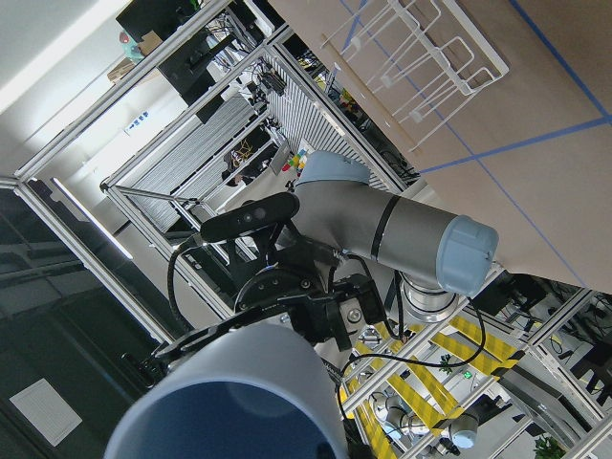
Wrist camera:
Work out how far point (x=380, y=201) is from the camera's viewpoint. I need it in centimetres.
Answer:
46.8
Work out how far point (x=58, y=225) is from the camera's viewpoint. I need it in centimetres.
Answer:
131.8
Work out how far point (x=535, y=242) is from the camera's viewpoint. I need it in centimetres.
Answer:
100.5
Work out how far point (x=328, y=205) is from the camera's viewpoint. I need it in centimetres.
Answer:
47.7
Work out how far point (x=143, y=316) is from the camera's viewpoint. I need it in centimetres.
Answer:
131.8
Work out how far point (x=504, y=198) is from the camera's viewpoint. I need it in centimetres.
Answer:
97.8
